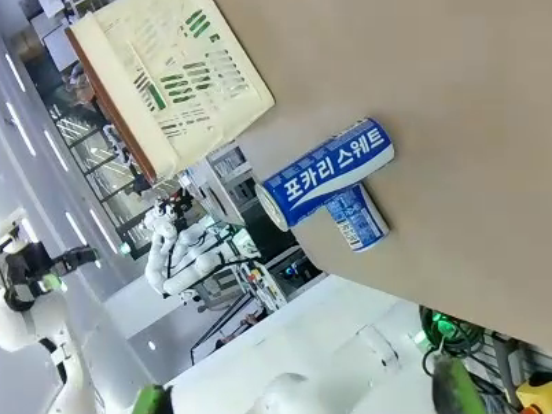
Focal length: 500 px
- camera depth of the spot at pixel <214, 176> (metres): 3.30
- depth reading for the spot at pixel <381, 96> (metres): 0.45
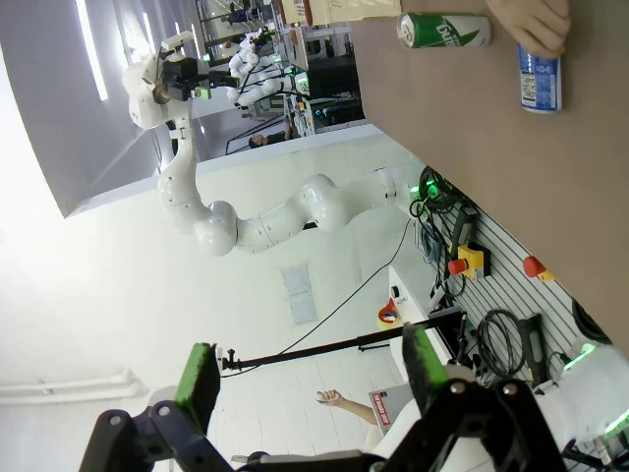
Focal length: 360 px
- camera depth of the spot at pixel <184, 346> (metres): 2.74
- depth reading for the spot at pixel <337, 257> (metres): 2.51
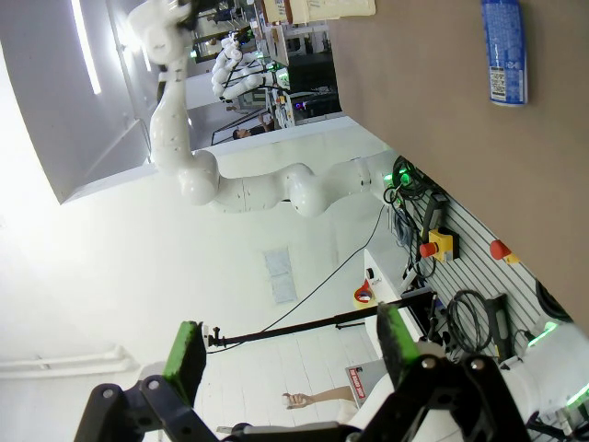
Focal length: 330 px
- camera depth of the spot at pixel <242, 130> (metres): 6.81
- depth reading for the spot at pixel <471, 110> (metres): 0.45
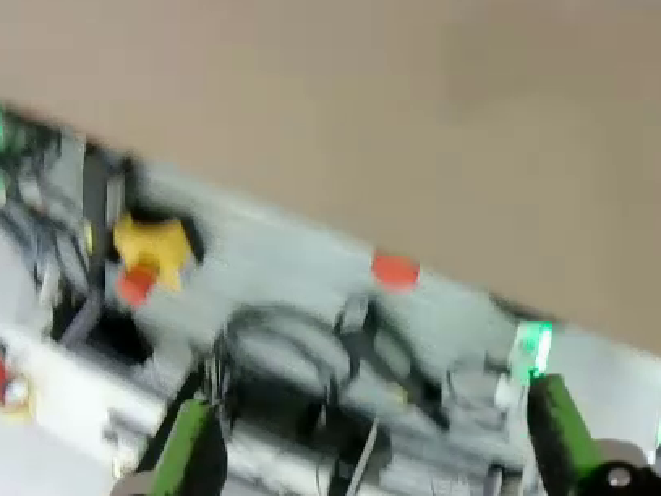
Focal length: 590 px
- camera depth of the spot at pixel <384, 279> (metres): 0.45
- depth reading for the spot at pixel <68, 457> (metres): 2.46
